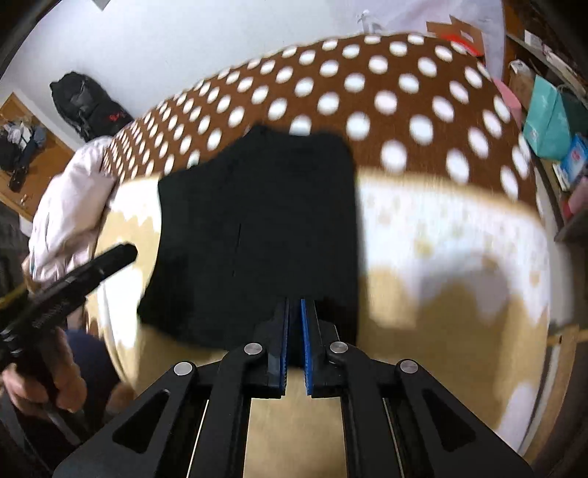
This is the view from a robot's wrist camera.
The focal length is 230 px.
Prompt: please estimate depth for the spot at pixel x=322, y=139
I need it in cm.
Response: 18.7

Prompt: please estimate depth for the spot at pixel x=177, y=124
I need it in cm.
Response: 32.0

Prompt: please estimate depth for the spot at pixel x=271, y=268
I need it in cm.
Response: 16.5

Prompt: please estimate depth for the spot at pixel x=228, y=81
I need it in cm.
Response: 28.9

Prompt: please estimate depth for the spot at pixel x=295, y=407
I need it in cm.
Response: 13.4

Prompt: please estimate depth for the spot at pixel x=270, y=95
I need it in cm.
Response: 24.4

